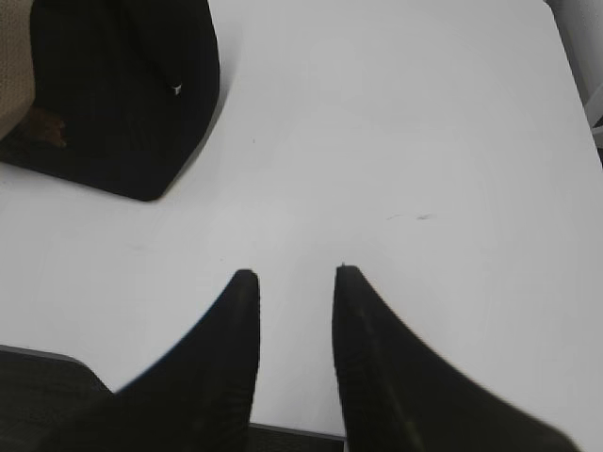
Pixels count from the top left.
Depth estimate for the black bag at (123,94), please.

13.2 in, roughly.

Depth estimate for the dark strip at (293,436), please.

12.3 in, roughly.

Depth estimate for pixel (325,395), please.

12.9 in, roughly.

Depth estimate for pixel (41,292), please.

14.0 in, roughly.

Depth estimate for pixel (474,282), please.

14.8 in, roughly.

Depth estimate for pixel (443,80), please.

19.5 in, roughly.

